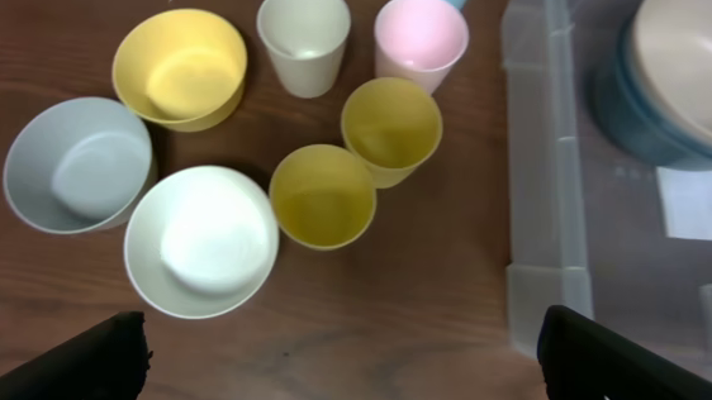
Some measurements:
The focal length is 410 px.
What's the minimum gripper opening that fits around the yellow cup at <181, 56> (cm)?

Close to 11.7 cm.

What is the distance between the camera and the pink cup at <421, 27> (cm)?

The depth is 36.9 cm.

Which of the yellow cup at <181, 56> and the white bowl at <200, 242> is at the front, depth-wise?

the white bowl

